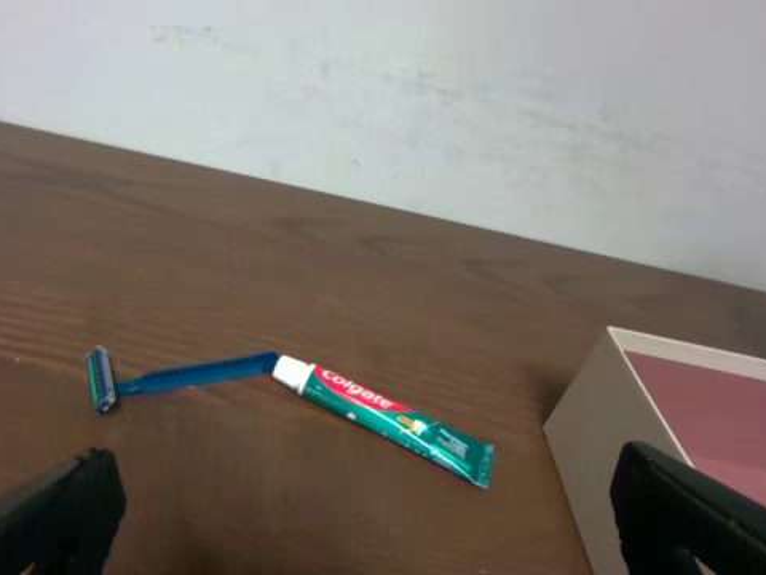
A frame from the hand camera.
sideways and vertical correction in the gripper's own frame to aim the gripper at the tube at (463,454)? Right: 2.6 inches and down: 6.1 inches.
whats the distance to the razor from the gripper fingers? Roughly 9.9 inches.
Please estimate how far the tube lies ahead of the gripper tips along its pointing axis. Roughly 6.5 inches.
